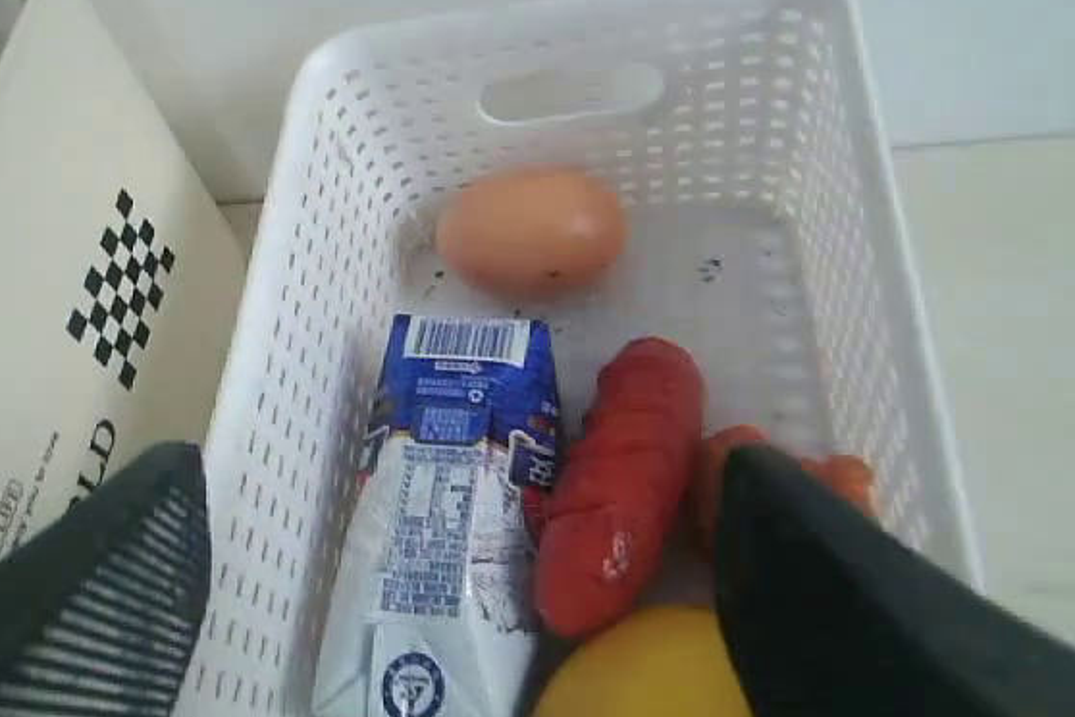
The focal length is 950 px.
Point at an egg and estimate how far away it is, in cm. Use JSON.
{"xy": [530, 228], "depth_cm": 27.9}
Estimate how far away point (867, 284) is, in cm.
20.7
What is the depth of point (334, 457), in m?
0.259
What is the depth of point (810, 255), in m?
0.277
